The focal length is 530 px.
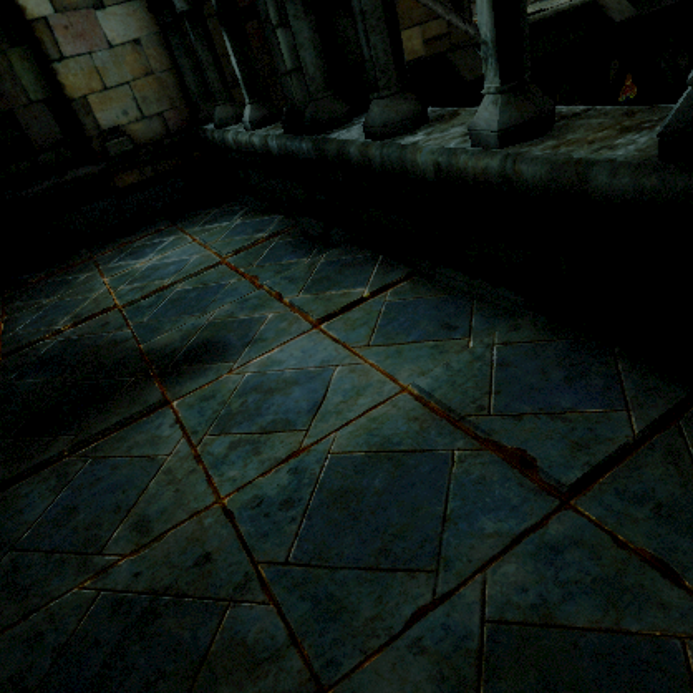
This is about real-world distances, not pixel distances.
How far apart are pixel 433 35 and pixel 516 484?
25.3ft

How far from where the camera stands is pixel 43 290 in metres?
5.57

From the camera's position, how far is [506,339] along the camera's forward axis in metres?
2.60

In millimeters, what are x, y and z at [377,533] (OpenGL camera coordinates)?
(112, -676, -1884)

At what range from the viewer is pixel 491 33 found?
88.8 inches

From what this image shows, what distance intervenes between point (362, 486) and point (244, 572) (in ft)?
1.77

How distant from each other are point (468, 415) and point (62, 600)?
1750 millimetres

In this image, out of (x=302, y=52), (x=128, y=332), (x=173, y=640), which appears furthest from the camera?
(x=128, y=332)

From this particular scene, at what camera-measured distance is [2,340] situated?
4540mm

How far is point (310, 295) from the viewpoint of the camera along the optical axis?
12.0ft

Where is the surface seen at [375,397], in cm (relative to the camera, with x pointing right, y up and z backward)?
(14, -25, -256)

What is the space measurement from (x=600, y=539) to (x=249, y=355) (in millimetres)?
2198

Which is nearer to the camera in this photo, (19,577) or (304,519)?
(304,519)

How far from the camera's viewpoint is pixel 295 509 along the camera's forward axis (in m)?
2.08

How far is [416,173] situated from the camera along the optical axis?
2880mm

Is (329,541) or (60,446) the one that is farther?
(60,446)

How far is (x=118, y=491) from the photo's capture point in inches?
97.7

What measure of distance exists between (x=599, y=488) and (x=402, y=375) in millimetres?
1097

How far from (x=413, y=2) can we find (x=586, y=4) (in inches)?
134

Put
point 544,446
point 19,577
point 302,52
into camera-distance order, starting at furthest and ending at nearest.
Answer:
point 302,52 > point 19,577 > point 544,446

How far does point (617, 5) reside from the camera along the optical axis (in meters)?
8.88

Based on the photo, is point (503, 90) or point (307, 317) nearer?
point (503, 90)

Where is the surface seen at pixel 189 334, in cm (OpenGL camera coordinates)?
(-109, 8, -373)
